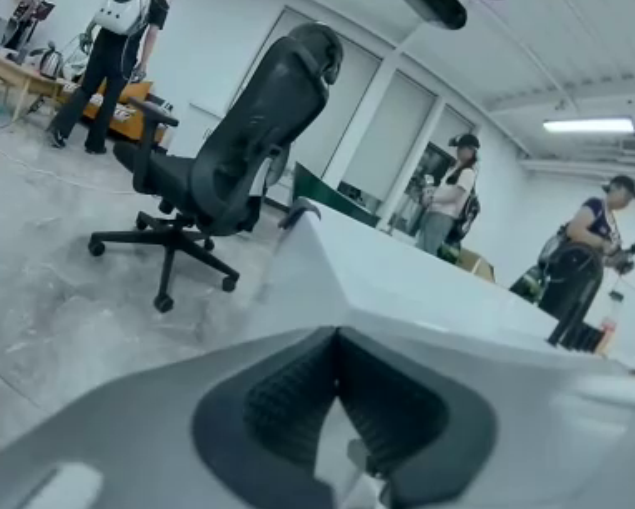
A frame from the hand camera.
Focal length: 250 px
Is point (409,65) nearer than 200cm to the camera or not? Yes or no?
Answer: no
Tell me if the office chair at pixel (223,168) is beyond 39cm from the camera. Yes or no?
Answer: yes
what depth is point (203,273) at
Answer: 114cm
